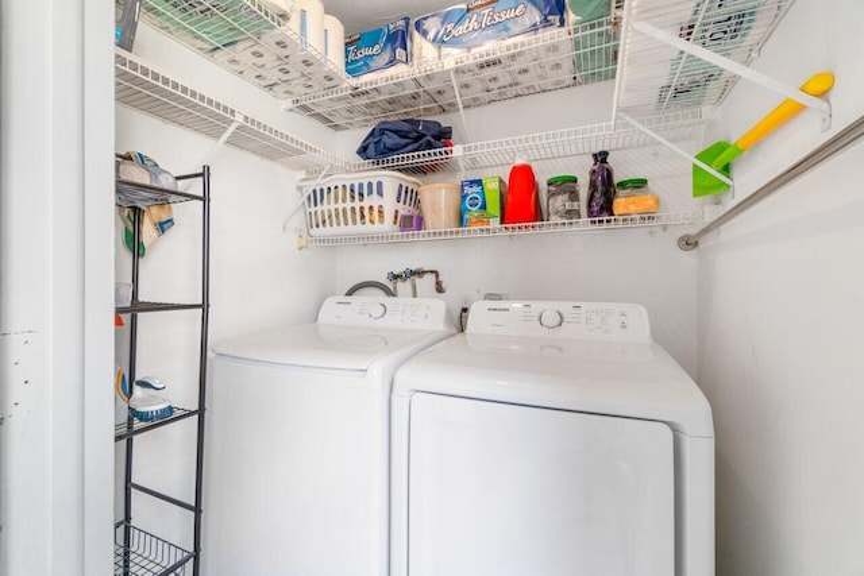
(1) From this vantage point, how far off is the white plastic basket at 361,203?
Solution: approximately 154.5 cm
(2) Compare the spot at 2,105 with the blue folded cloth at 402,138: which one is closer to the camera?
Solution: the spot at 2,105
(3) I need to know: is the spot at 30,455 nearer the camera than the spot at 713,181 is?
Solution: yep
(4) I want to know how far the spot at 490,27 is from the camera.
Solution: approximately 129.3 cm
